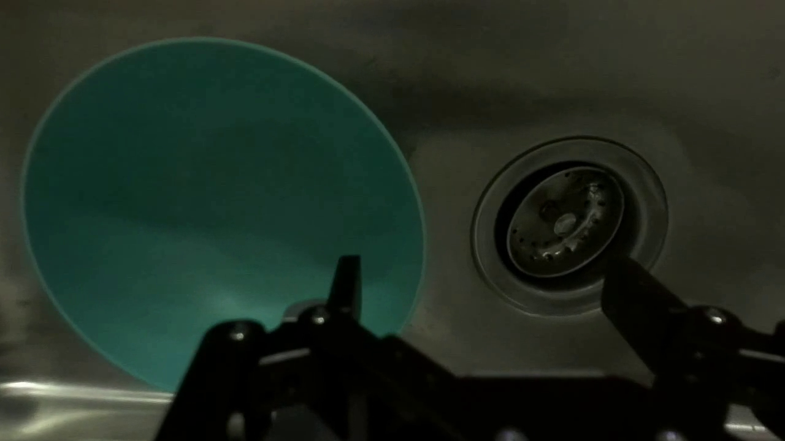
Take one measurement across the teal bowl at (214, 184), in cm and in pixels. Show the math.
Physical size ≈ 16.8 cm
Opposite edges: (30, 251), (401, 155)
Size in pixels = √((401 - 30)² + (251 - 155)²) = 383 px
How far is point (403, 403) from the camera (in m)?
0.081
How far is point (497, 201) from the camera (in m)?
0.264
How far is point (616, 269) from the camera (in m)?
0.150
